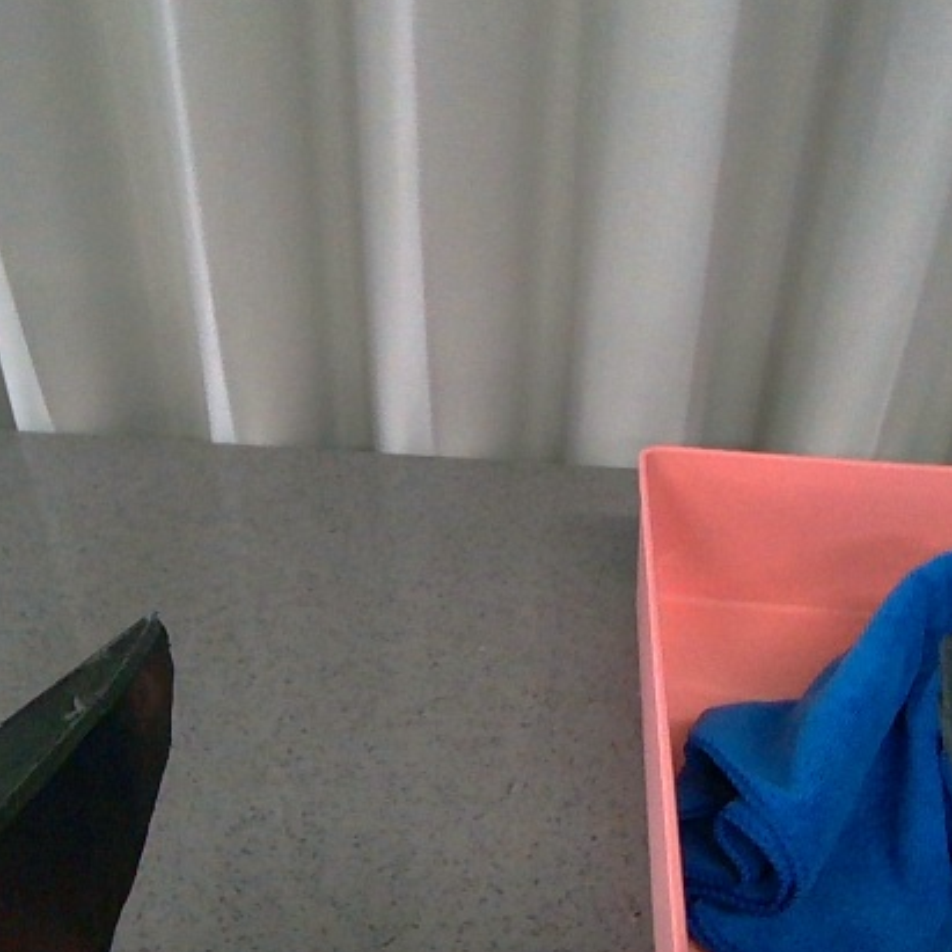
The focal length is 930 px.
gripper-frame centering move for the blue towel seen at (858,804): Right by 16 centimeters, down by 27 centimeters.
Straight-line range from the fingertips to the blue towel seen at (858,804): 37 centimeters.
